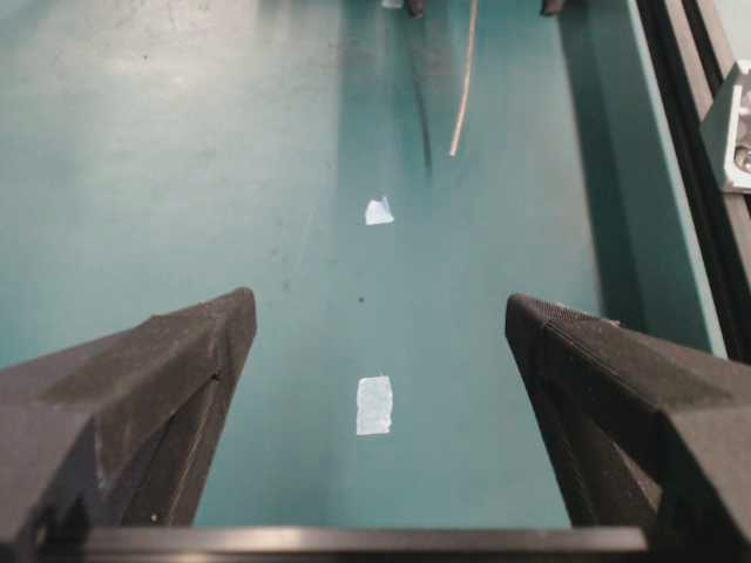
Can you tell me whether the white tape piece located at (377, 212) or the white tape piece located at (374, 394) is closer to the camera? white tape piece located at (374, 394)
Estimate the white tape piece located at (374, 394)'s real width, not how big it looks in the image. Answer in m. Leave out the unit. 0.010
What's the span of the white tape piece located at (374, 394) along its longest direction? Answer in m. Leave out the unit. 0.017
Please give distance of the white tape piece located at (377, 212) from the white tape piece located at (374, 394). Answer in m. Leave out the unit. 0.068
